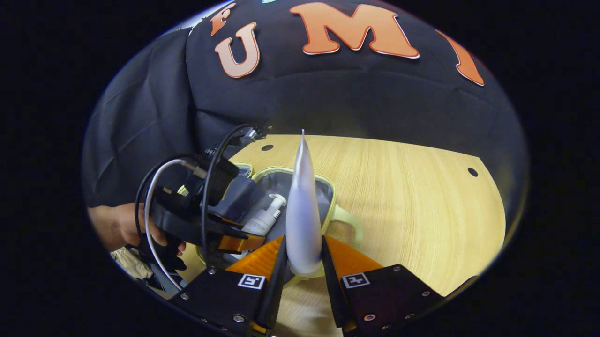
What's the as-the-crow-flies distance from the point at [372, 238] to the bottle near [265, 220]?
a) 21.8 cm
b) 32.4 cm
a
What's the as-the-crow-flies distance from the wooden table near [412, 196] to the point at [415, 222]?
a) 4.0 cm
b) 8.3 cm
b
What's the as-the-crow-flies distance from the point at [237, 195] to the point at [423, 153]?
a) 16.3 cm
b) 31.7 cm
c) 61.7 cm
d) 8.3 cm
c
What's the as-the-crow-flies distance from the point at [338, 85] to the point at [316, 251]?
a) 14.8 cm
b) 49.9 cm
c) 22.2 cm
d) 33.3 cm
b
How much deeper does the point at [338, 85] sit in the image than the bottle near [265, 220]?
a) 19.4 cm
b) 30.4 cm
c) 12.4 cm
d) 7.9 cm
c
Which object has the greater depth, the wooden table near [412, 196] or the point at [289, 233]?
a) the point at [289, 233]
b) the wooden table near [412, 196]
b
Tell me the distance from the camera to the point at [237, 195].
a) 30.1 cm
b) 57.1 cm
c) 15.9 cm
a
